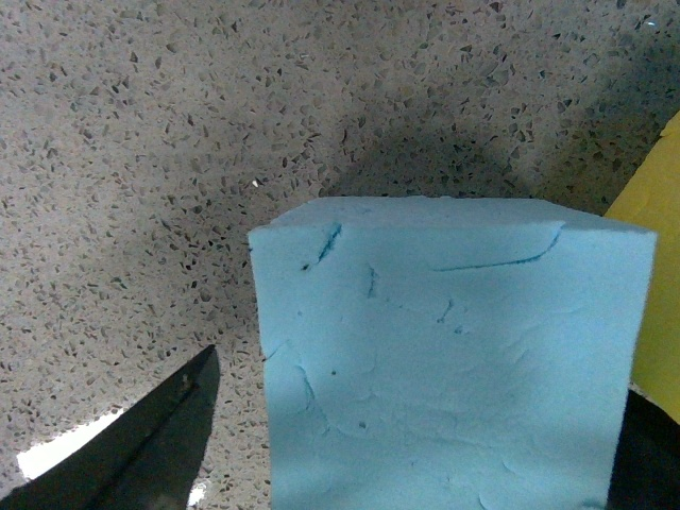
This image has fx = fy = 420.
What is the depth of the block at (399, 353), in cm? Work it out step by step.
True span: about 5.8 cm
Edges: (262, 353), (632, 353)
Span in the image = 632 - 262 = 370 px
Depth = focal length * true span / span in the image = 420 * 5.8 / 370 = 6.6 cm
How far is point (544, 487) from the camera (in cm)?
7.1
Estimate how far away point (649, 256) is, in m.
0.061
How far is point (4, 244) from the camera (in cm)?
13.3
